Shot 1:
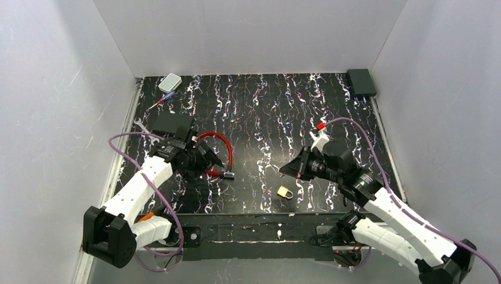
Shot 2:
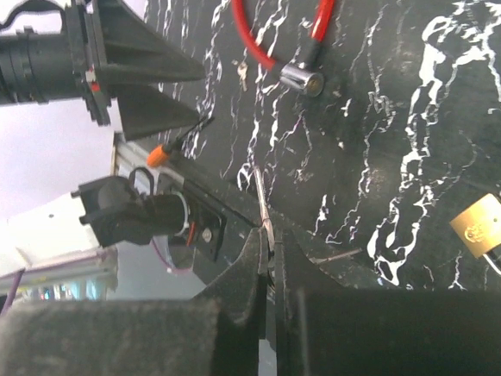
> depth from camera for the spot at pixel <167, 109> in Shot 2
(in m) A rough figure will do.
About 0.40 meters from the camera.
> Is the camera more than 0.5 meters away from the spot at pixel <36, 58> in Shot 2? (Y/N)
N
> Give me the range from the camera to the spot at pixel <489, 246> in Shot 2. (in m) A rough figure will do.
Depth: 0.24 meters.
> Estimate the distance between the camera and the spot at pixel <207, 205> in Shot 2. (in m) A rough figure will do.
About 0.54 meters.
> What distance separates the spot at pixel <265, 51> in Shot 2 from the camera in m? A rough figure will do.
It's 0.43 meters away.
